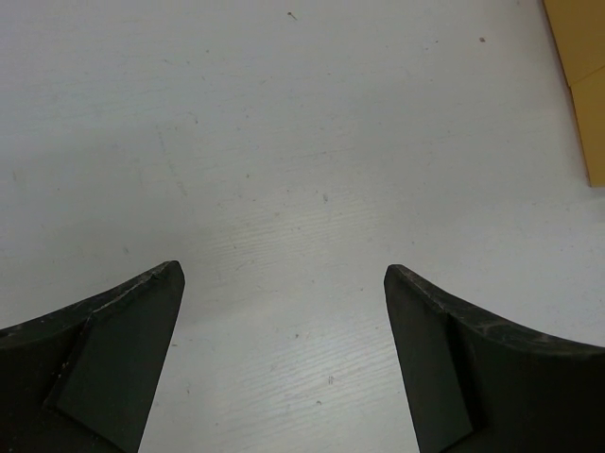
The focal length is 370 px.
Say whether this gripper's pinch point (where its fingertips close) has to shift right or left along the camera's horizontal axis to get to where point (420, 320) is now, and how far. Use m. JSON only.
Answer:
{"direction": "right", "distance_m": 0.042}

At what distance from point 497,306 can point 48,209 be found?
1.272 feet

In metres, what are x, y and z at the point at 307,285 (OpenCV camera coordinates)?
(0.010, 0.046, 0.307)

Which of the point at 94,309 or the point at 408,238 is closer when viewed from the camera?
the point at 94,309

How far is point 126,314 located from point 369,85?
319 mm

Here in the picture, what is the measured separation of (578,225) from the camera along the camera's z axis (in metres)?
0.375

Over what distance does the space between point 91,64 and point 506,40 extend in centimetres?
41.2

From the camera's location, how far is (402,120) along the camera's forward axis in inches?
13.86

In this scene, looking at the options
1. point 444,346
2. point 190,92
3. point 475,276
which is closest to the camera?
point 444,346

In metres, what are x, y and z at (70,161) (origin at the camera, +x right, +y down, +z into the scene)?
(-0.174, -0.053, 0.285)

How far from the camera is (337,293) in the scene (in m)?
0.311

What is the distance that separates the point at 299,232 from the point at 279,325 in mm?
77

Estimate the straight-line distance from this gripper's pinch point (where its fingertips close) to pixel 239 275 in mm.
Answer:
154

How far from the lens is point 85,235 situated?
278 mm

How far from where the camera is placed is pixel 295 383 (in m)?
0.292

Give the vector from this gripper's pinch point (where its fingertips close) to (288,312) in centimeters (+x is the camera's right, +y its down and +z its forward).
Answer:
(0.0, 5.0, 15.1)

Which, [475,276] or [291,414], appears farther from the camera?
[475,276]

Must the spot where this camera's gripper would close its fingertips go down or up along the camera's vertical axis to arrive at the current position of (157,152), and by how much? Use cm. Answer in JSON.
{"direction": "up", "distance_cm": 8.0}

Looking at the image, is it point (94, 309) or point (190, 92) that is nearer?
point (94, 309)

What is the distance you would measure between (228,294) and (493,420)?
9.51 inches

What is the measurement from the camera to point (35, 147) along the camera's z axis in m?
0.281

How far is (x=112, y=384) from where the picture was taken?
0.313 ft

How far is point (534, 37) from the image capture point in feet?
1.327

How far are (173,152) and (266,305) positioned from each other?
14.5 cm

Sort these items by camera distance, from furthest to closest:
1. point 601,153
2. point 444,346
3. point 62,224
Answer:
1. point 601,153
2. point 62,224
3. point 444,346

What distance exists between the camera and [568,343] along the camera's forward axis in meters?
0.070

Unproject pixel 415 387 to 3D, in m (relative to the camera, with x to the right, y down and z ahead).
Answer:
(0.037, 0.048, 0.113)
